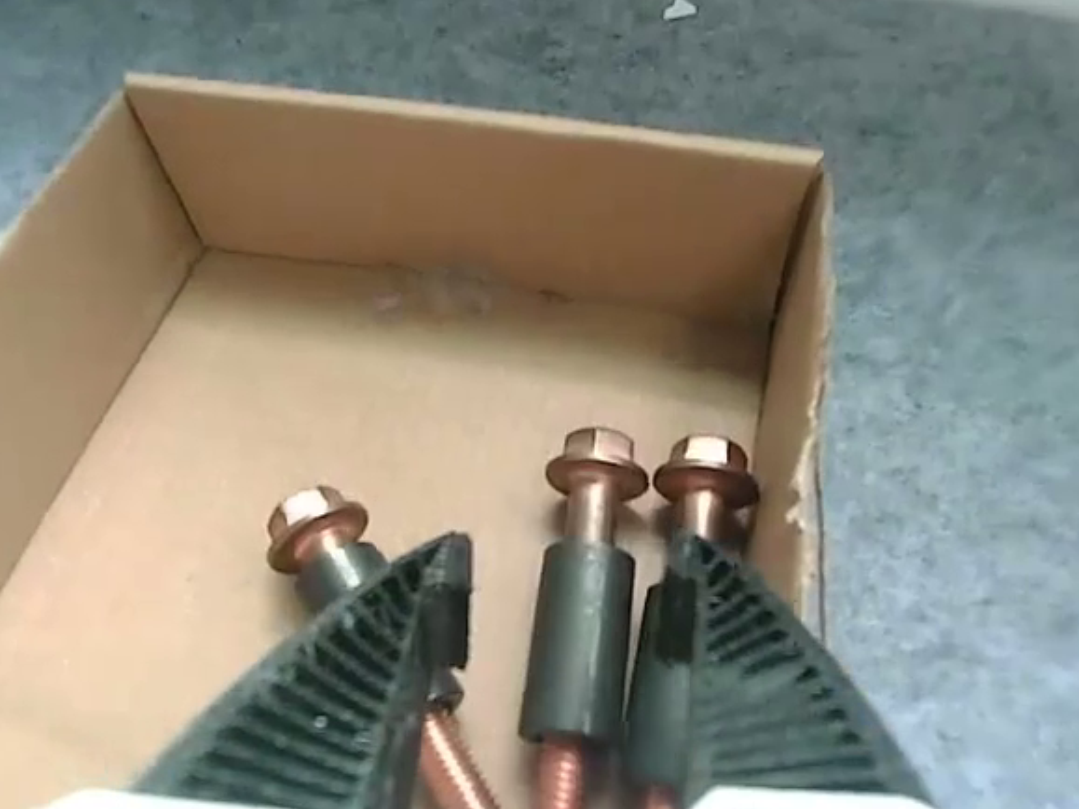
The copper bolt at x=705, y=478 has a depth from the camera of 6 in.
